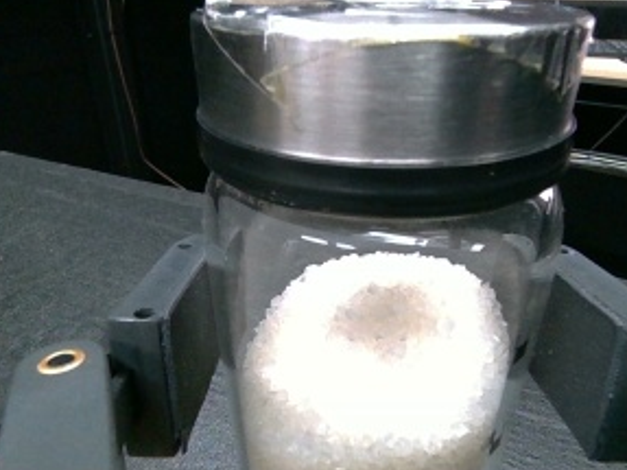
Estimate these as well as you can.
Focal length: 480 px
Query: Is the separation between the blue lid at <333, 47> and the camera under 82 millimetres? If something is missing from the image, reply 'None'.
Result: None
Query: what's the gap in depth from the brushed metal lid at <389, 79> to the spot at <90, 36>
Use a full sentence. If something is missing from the image, reply 'None'.
Result: The depth offset of the spot at <90, 36> relative to the brushed metal lid at <389, 79> is 1082 millimetres.
